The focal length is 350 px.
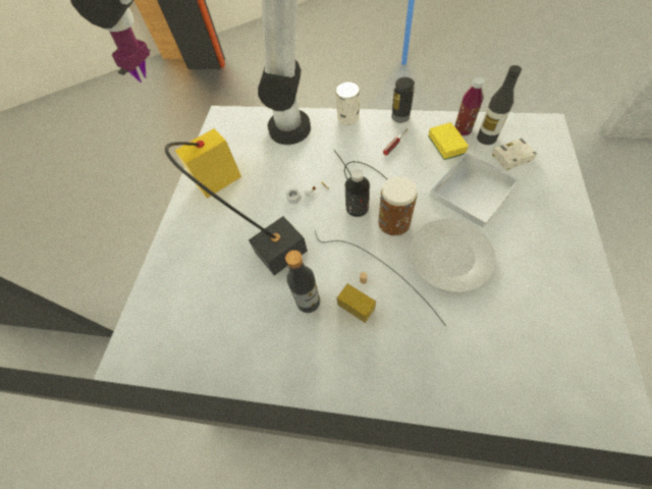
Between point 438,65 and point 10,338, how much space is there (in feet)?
10.129

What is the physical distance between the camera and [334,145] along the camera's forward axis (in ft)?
3.686

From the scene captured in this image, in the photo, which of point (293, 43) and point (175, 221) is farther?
point (175, 221)

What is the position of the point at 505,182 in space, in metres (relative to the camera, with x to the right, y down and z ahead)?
(0.509, -0.174, 0.993)

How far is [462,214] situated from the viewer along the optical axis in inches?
37.37

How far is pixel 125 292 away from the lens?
71.84 inches

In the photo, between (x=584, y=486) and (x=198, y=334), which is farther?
(x=584, y=486)

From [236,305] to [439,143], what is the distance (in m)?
0.744

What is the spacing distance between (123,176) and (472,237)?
2.184 meters

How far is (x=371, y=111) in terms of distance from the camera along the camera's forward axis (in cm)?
118.9

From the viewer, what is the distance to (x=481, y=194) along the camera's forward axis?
3.216ft

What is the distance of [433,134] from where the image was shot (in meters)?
1.071

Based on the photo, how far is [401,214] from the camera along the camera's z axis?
84.5cm

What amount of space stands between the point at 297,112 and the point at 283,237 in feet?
1.484

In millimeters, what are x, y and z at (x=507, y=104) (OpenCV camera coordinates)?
(492, -379, 949)

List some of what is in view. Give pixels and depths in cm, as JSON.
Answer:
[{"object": "bottle", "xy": [470, 107], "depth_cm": 101.0}, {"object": "jar", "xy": [402, 100], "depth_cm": 106.8}]

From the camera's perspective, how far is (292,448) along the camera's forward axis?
141.1 cm

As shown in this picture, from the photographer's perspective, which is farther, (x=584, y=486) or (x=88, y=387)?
(x=584, y=486)
